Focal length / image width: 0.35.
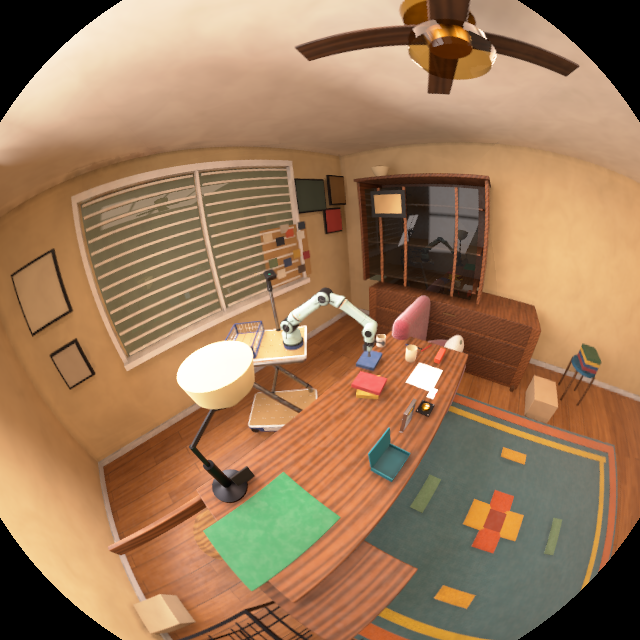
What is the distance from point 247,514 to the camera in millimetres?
819

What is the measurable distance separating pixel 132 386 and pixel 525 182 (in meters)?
5.141

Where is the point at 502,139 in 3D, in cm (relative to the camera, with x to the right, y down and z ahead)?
(210.2, -207.9, 138.6)

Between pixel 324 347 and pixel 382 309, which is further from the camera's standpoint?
pixel 324 347

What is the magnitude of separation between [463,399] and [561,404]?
1.555m

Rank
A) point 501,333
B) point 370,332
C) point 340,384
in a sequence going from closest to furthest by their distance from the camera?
1. point 370,332
2. point 340,384
3. point 501,333

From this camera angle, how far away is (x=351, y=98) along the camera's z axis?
1.162 m

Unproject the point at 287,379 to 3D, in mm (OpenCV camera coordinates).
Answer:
(-427, 782, 2891)

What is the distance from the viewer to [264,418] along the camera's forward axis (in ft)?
7.077

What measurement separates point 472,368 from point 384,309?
1463 millimetres

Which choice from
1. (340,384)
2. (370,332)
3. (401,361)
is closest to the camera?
(370,332)

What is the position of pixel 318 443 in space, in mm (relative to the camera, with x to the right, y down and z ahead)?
(-9, 748, 1234)

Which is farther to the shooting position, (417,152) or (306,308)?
(417,152)

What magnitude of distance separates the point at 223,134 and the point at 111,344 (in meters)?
2.338

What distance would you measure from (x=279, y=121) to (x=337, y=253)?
246.6 cm

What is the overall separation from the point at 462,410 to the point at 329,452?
67.44 inches

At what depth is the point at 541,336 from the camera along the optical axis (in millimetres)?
2116

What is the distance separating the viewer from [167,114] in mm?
834

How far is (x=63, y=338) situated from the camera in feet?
3.728

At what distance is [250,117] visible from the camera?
1.319 m

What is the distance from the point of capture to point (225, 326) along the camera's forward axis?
2.584m

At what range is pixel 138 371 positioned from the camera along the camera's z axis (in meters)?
1.841

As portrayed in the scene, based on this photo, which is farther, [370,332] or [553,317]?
[553,317]
